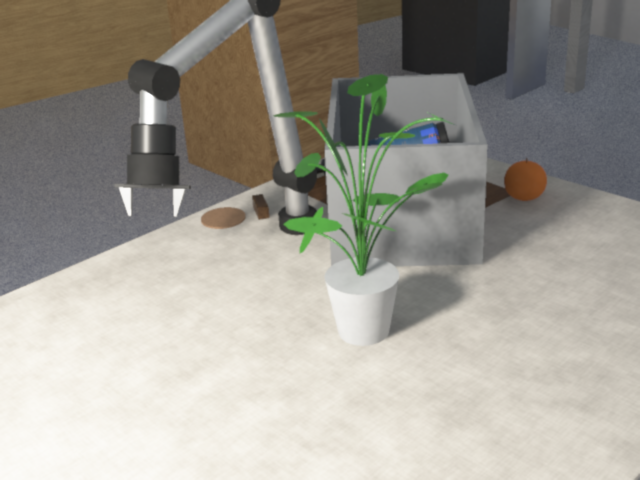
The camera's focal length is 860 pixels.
Please determine how far apart the block at [260, 206] and the spot at pixel [631, 468] are. Answer in meters. A rough figure will do. Format: JSON
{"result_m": 0.9}
Please report the distance between the lens and the block at [260, 206]. Answer in meters. A rough figure will do. Format: JSON
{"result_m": 1.7}
how far away is the spot at pixel [436, 202] from the camera in this shot
Answer in meters. A rough figure will do. Format: JSON
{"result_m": 1.4}
